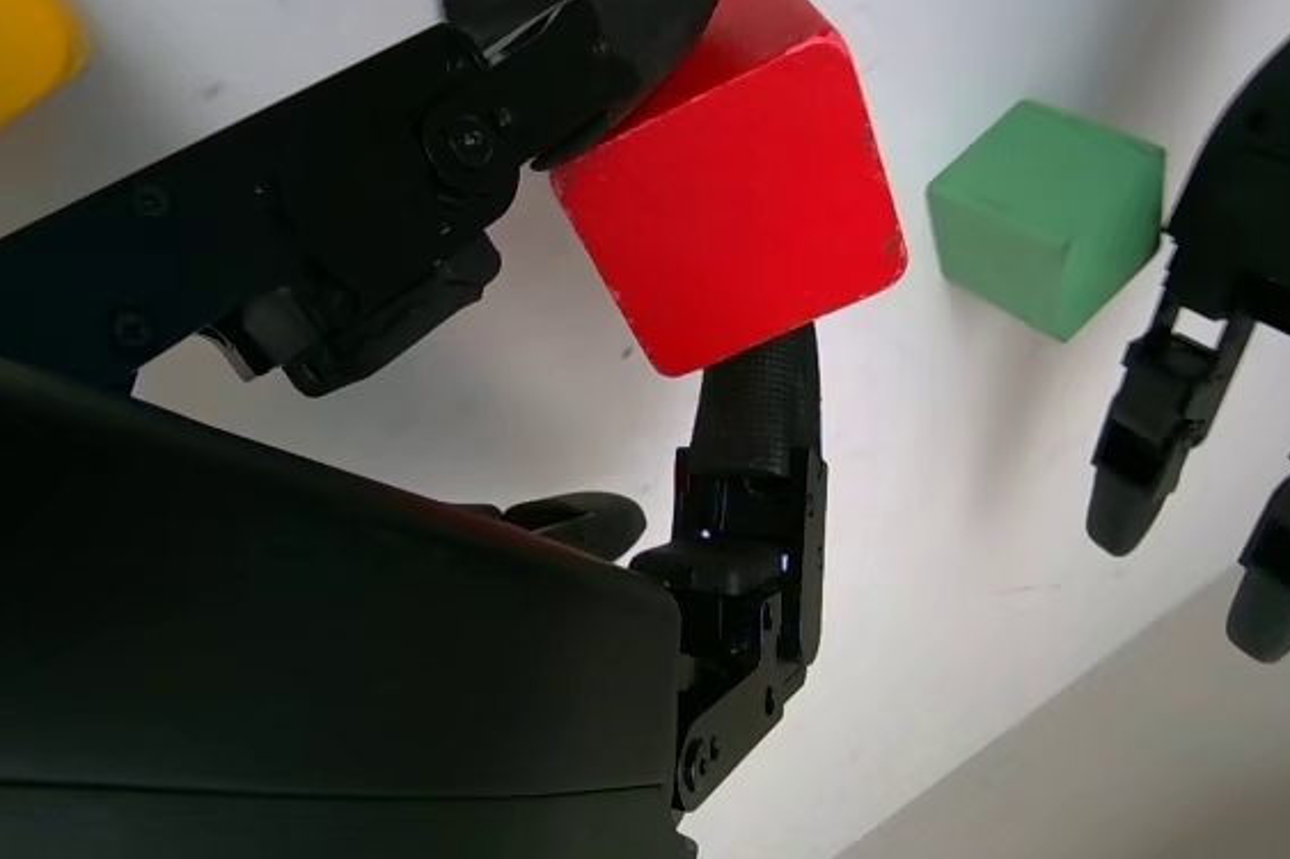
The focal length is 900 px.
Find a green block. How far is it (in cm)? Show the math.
Pixel: (1045, 216)
Endpoints: (955, 159), (1142, 262)
Size in the image = sqrt((1142 - 955)^2 + (262 - 159)^2) = 213 px
Actual size: about 6.2 cm
Distance = focal length * actual size / size in the image = 900 * 6.2 / 213 = 26.2 cm
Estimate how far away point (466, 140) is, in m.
0.090
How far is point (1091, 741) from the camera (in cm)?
71.3
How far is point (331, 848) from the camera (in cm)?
6.2
